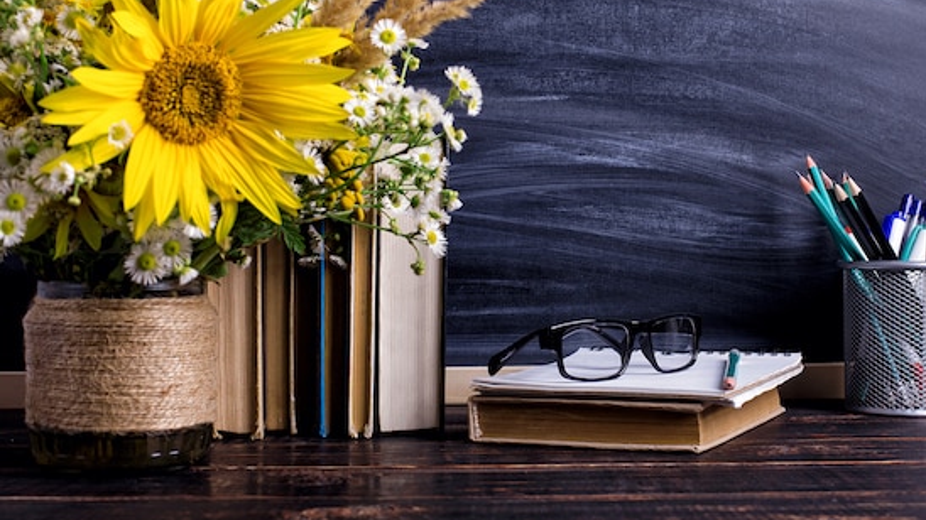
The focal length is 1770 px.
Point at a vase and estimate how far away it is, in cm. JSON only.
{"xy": [120, 379], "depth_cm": 93.1}
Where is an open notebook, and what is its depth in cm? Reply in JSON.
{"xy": [653, 380], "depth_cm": 102.7}
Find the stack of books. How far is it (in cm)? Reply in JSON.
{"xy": [631, 406], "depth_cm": 99.7}
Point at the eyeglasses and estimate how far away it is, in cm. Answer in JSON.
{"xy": [614, 345], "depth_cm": 109.3}
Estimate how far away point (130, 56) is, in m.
0.89
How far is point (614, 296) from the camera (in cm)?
122.2
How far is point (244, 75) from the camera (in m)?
0.92
